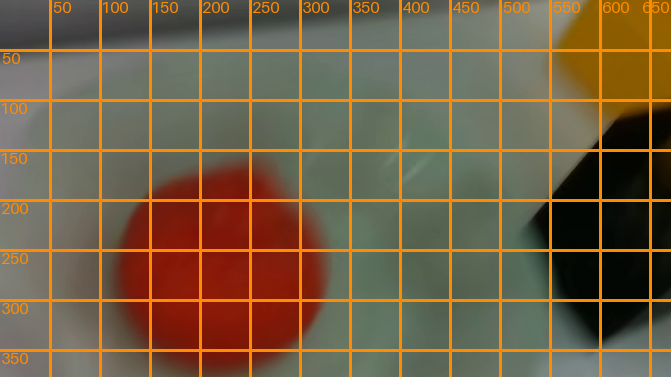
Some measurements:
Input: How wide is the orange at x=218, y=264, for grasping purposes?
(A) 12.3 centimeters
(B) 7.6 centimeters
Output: B
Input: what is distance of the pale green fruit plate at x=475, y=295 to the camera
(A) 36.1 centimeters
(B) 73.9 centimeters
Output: A
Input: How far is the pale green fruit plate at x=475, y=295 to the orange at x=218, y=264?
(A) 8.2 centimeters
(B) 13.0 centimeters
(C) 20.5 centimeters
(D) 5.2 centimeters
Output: B
